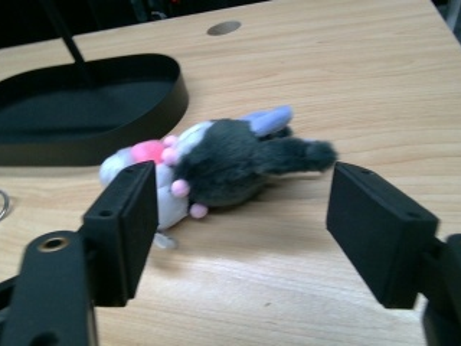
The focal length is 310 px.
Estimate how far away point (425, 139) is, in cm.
20.7
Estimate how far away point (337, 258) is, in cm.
16.3
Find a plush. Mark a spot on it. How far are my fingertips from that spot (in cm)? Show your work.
Where the fingertips would meet: pixel (241, 197), depth ≈ 11.2 cm
Plush: pixel (218, 162), depth ≈ 17.7 cm
Forward = object depth - fingertip depth = 17.7 - 11.2 = 6.5 cm
Right of the fingertips ≈ -0.8 cm
Down from the fingertips ≈ -1.5 cm
Total distance = sqrt(forward^2 + right^2 + down^2) = sqrt(6.5^2 + (-0.8)^2 + (-1.5)^2) = 6.7 cm
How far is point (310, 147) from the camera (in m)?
0.163
